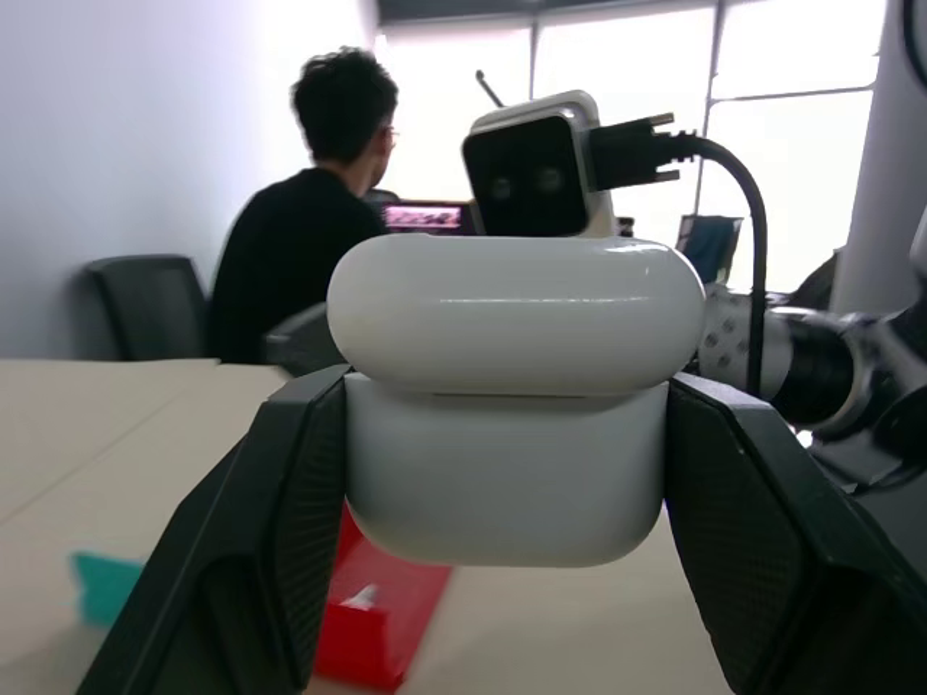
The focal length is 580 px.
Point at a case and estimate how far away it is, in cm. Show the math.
Location: (509, 451)
Edges: (516, 238), (516, 566)
Size in pixels = 566 - 238 = 328 px
Real size ~ 5.0 cm
Distance from the camera = focal length * real size / size in pixels = 580 * 5.0 / 328 = 8.8 cm
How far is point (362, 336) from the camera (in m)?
0.081
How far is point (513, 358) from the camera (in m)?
0.079
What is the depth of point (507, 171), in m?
0.201
